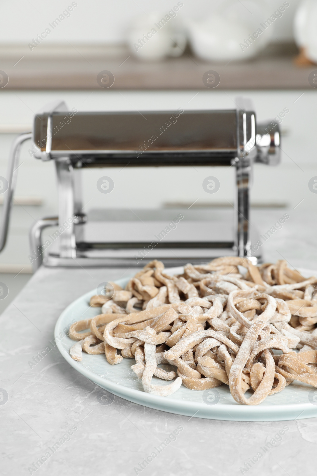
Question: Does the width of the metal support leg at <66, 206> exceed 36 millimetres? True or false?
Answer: False.

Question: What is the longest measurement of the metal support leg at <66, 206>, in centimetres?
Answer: 10 centimetres.

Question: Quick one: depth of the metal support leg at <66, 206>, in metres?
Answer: 0.74 metres.

